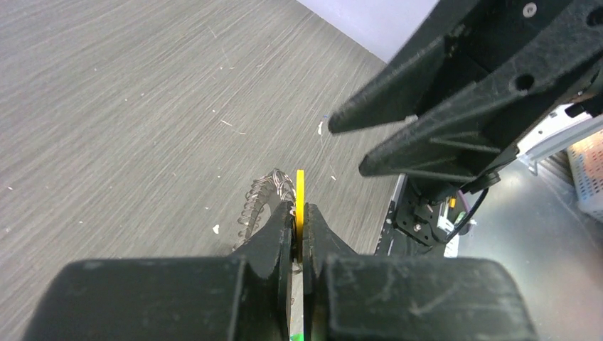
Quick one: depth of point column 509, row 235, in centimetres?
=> Maybe 53.8 cm.
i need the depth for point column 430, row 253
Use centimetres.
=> Maybe 44.3 cm.
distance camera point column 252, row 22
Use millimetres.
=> Estimated at 553 mm.
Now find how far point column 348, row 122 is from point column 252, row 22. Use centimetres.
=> They're about 46.8 cm apart.
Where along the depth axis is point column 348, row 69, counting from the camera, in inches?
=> I'd say 23.4 in.
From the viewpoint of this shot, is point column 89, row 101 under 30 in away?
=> Yes
